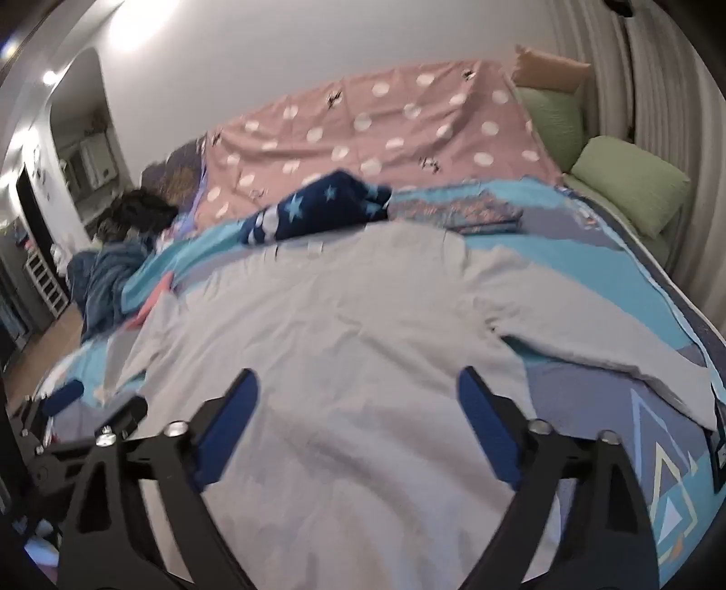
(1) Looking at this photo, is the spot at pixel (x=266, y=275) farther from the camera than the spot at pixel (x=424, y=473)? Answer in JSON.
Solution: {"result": true}
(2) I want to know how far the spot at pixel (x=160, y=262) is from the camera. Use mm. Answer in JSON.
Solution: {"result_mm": 723}
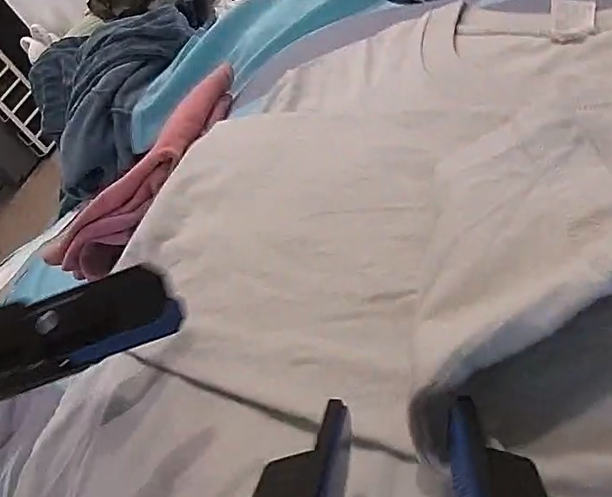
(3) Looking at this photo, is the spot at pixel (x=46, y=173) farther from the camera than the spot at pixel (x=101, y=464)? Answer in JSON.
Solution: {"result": true}
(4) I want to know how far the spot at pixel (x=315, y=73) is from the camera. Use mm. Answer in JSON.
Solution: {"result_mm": 352}
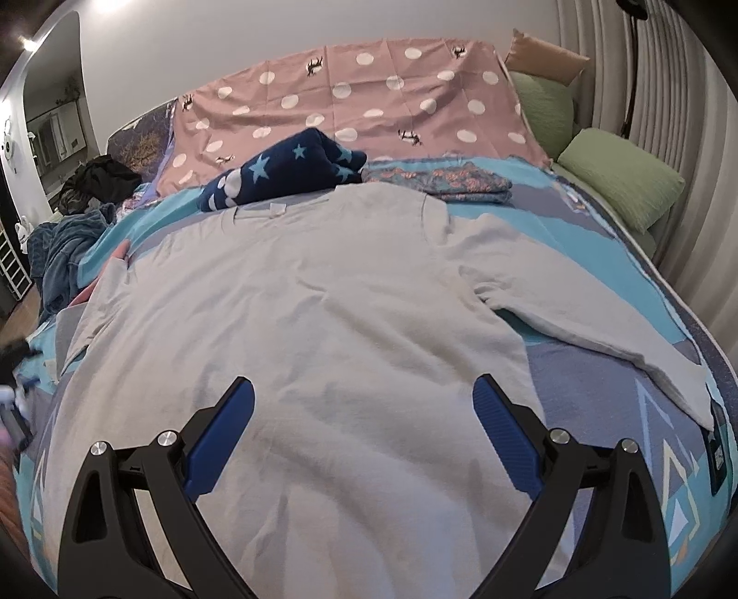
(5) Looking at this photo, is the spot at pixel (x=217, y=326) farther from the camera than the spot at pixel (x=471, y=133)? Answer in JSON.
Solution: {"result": false}
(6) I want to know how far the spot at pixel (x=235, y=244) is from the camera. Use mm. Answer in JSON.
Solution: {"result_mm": 318}
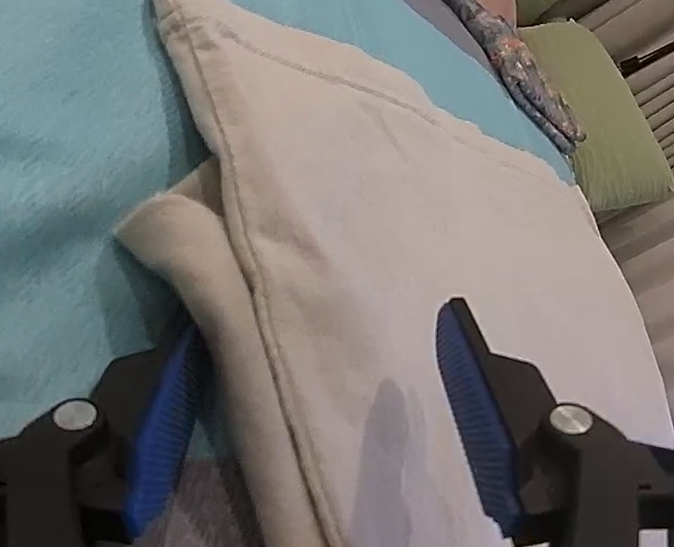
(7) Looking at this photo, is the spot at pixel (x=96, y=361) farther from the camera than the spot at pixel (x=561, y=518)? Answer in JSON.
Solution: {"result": true}
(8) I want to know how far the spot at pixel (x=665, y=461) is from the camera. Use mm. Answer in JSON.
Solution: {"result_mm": 75}
